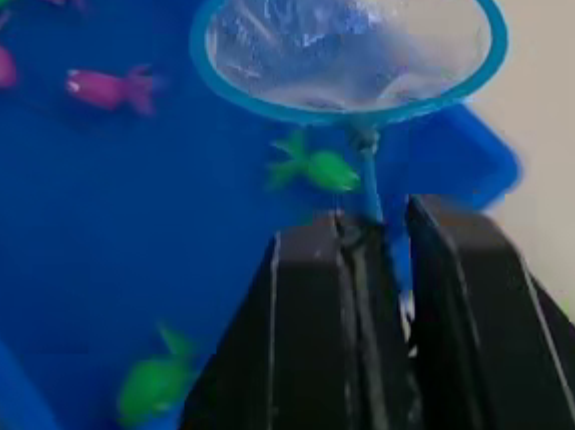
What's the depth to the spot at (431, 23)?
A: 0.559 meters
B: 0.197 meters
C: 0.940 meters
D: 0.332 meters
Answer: B
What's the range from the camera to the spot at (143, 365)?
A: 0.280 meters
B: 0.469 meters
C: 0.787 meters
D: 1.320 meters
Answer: A
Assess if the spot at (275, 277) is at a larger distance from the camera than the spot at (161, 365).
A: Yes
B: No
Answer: B
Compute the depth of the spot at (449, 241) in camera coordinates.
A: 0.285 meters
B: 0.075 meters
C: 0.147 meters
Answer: B
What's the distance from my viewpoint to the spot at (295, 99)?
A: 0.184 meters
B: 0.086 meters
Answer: A
